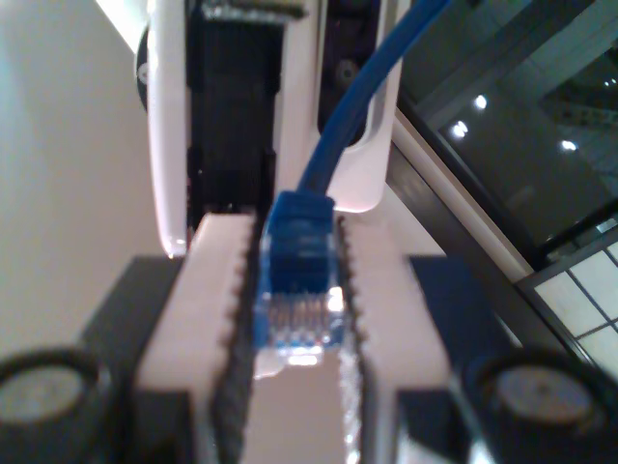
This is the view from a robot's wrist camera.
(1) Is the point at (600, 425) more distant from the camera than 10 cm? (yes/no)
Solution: No
